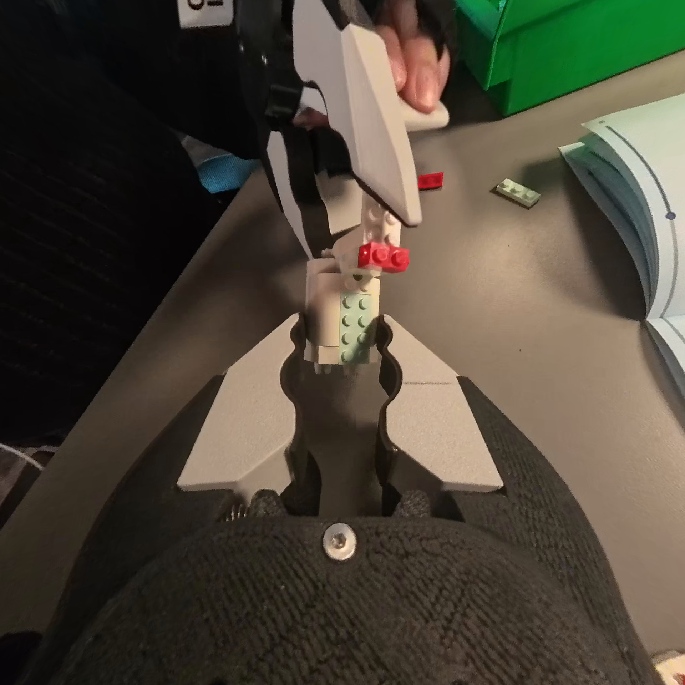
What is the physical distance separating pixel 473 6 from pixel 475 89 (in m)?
0.06

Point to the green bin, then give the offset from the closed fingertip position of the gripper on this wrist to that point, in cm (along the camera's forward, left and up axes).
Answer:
(556, 55), offset (1.8, -12.8, 15.7)

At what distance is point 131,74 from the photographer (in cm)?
25.4

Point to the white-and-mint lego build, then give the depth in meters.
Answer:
(344, 315), 0.127 meters

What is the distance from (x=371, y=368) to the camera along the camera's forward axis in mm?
158

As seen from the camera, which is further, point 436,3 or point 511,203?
point 511,203

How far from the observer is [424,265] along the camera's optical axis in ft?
0.57

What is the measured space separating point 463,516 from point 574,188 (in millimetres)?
198

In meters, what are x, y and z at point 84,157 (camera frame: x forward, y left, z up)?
(0.201, 0.181, 0.130)

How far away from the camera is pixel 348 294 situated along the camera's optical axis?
0.13 metres

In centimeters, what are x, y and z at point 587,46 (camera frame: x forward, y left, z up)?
(16.9, -14.4, 17.5)

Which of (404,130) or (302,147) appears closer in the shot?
(404,130)

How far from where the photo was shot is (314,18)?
4.06 inches

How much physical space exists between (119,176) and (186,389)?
174mm

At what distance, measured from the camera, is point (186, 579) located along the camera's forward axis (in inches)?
1.80

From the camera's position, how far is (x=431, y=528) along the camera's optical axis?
52 mm

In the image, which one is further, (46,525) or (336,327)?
(46,525)

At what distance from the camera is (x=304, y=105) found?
0.501 ft

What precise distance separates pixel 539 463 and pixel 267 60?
7.57 inches
